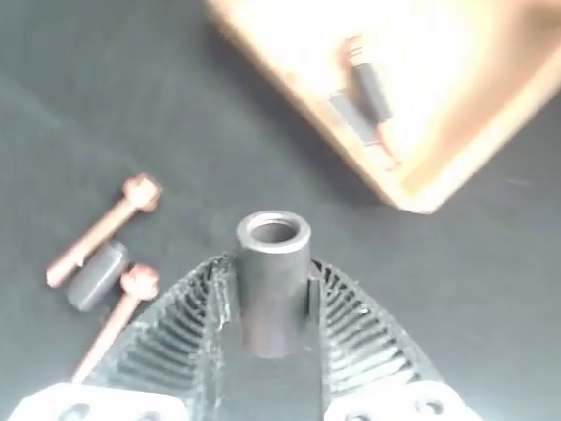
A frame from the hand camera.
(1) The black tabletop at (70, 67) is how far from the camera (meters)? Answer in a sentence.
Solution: From where the picture was taken, the black tabletop at (70, 67) is about 0.250 m away.
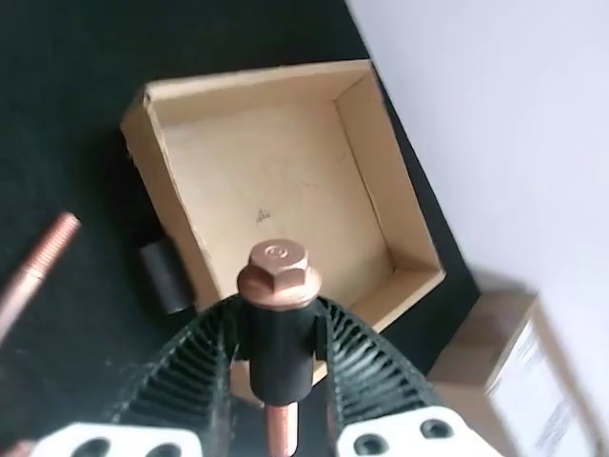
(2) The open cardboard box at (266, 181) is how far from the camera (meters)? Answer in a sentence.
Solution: From where the picture was taken, the open cardboard box at (266, 181) is about 0.266 m away.
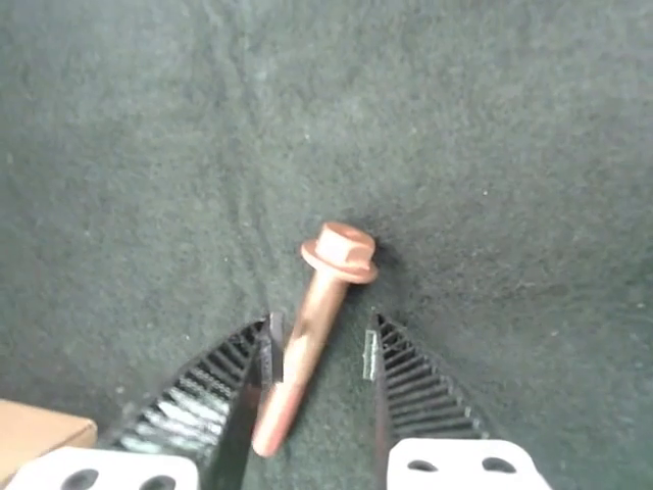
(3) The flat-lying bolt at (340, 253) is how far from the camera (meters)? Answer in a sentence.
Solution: From where the picture was taken, the flat-lying bolt at (340, 253) is about 0.130 m away.
